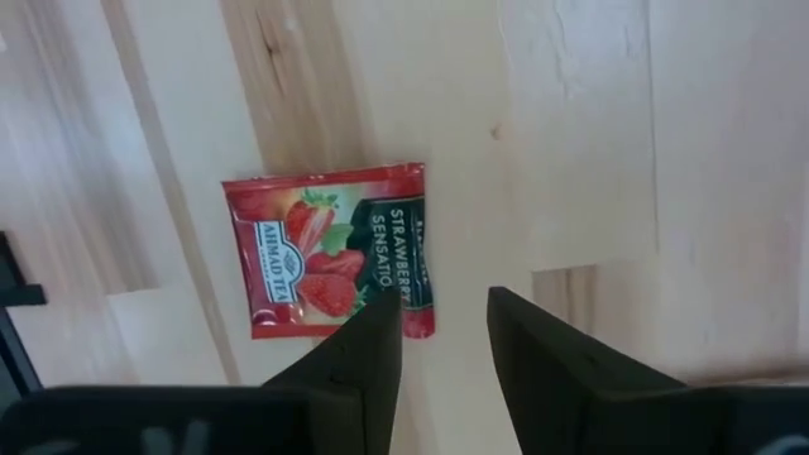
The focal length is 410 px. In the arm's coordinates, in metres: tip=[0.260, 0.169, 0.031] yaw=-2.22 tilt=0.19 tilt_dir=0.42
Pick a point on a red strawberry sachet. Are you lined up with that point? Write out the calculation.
Red strawberry sachet: at (326, 226)
Going straight down, the gripper lands at: (454, 247)
Error right in the image ≈ -0.046 m
Error up in the image ≈ 0.008 m
Image right, in the arm's axes = (cos(yaw), sin(yaw)) = (cos(-2.22), sin(-2.22)) = (-0.605, -0.797)
Image up, in the arm's axes = (-sin(yaw), cos(yaw)) = (0.797, -0.605)
Move = error right * image right + error up * image up = -0.046 * (-0.605, -0.797) + 0.008 * (0.797, -0.605) = (0.034, 0.032) m
New position = tip + move = (0.260, 0.169) + (0.034, 0.032) = (0.294, 0.201) m
Length of the move = sqrt(0.034^2 + 0.032^2) = 0.047 m
Lined up (within 0.02 m)? 0.047 >= 0.02, so no
